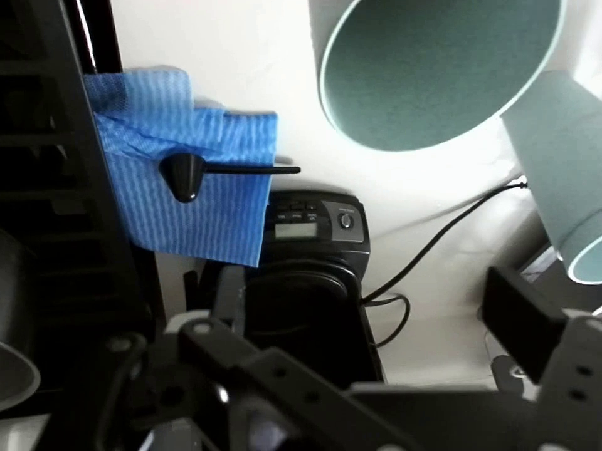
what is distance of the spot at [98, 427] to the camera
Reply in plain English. I'd say 8.1 centimetres.
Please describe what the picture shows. The picture shows a white surface viewed from above, with a black scoop on a blue cloth, a black appliance with a small display, pale green cylindrical containers, and dark gripper parts along the lower edge.
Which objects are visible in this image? A blue cloth, a black scoop, a black appliance with a cord, pale green cylindrical containers and a dark rack are visible.
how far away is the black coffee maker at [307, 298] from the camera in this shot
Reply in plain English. Around 45.2 centimetres.
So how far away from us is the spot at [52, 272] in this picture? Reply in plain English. Estimated at 36.9 centimetres.
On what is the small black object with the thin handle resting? On a blue striped cloth
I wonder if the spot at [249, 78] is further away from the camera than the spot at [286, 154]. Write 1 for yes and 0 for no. 0
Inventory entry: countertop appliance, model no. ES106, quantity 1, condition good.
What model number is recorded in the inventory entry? ES106
